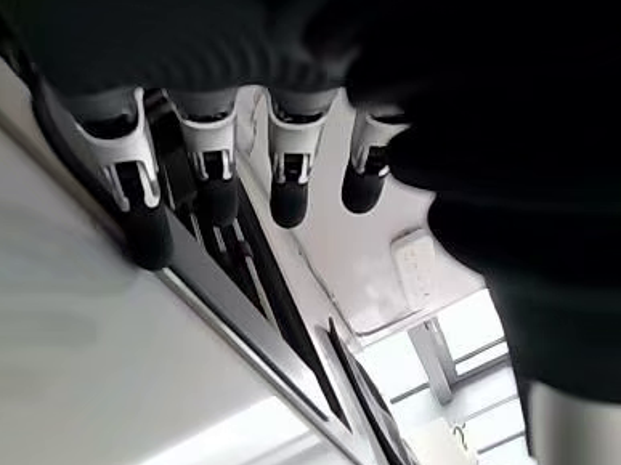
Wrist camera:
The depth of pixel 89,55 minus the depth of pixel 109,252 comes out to -9 cm.
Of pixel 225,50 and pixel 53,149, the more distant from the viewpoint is pixel 53,149.
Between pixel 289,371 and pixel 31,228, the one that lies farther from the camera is pixel 289,371.
